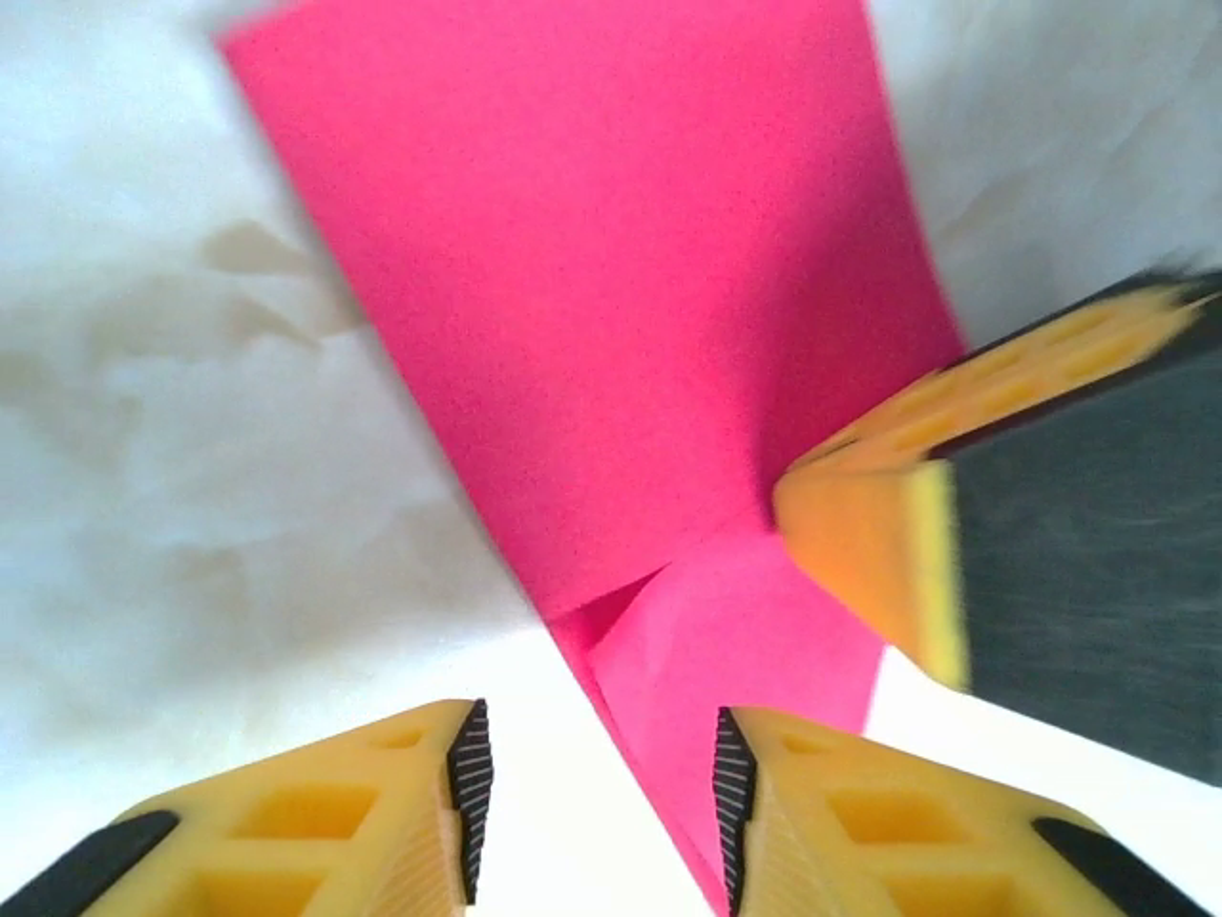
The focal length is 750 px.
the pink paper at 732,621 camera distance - 13.8 cm
